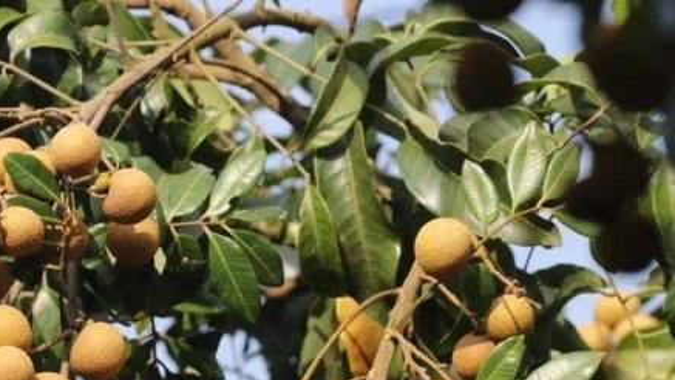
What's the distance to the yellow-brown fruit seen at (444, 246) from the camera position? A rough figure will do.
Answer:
Along the camera's viewing axis, the yellow-brown fruit seen at (444, 246) is 4 ft out.
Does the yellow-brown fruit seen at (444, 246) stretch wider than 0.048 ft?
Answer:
yes
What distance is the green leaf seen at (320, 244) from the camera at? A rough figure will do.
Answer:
The green leaf seen at (320, 244) appears at a camera distance of 4 ft.
